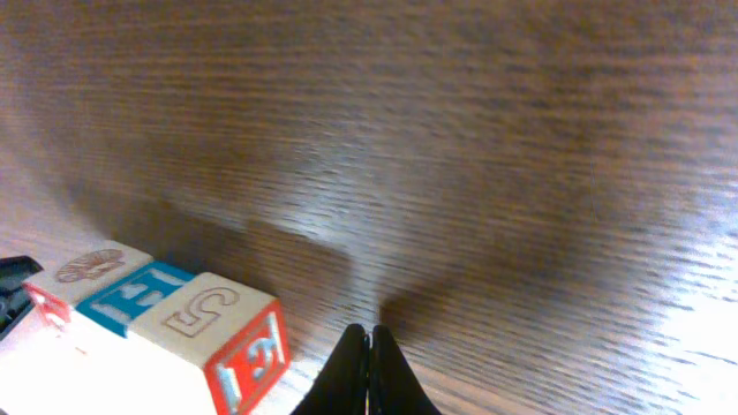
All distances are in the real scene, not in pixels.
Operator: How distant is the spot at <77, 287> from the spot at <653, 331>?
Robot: Somewhere around 15.9 cm.
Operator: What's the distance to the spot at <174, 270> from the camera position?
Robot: Roughly 13.2 cm from the viewpoint.
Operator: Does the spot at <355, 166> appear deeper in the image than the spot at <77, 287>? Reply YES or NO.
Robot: NO.
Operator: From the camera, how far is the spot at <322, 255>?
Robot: Maybe 9.7 cm.
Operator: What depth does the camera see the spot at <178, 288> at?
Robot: That's 12.3 cm.
